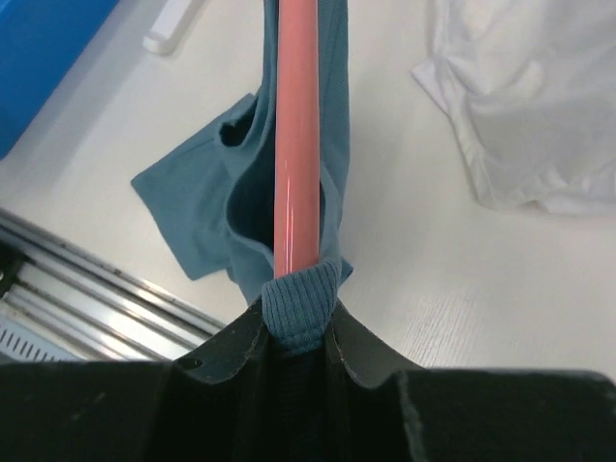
Operator: Does the spot at pixel (287, 135) or the spot at pixel (229, 50) sit farther from the camera?
Robot: The spot at pixel (229, 50).
Operator: Does the spot at pixel (467, 181) or the spot at pixel (129, 14) sit farther from the camera?
Robot: The spot at pixel (129, 14).
Operator: Does the spot at pixel (502, 310) or the spot at pixel (51, 267) sit farther from the camera?
Robot: The spot at pixel (51, 267).
Operator: Does the spot at pixel (531, 133) lie beyond 0.2 meters of the camera? (yes/no)
Robot: Yes.
Operator: What's the straight distance from the spot at pixel (502, 310) over to the spot at pixel (531, 133)?
Robot: 0.18 meters.
Operator: Estimate the distance that separates the spot at pixel (51, 267) and the spot at pixel (467, 181).
Robot: 0.51 meters.
